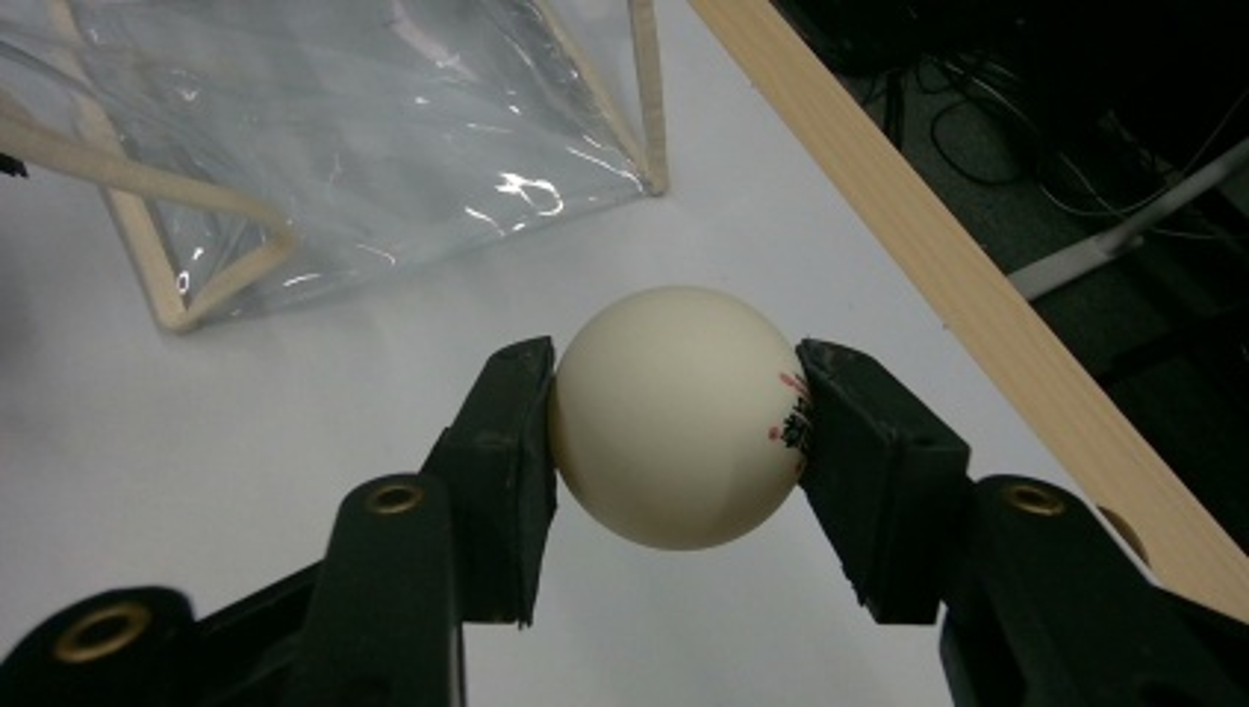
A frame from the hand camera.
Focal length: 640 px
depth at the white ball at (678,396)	8.3 cm
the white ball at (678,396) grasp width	3.5 cm
